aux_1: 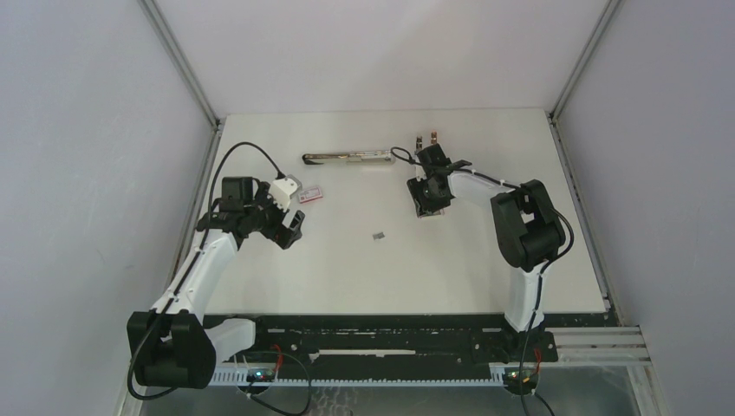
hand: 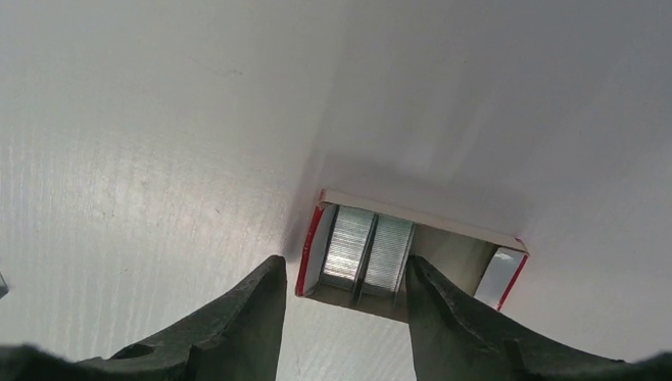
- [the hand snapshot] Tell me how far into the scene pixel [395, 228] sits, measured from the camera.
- 146 mm
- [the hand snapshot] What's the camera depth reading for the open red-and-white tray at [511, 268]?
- 144 mm
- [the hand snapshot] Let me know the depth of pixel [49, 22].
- 131 mm
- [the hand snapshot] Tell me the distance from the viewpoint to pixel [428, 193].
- 140 mm
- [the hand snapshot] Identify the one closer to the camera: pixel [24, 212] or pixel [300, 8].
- Pixel [300, 8]
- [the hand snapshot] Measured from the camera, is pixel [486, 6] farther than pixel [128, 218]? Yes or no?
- No
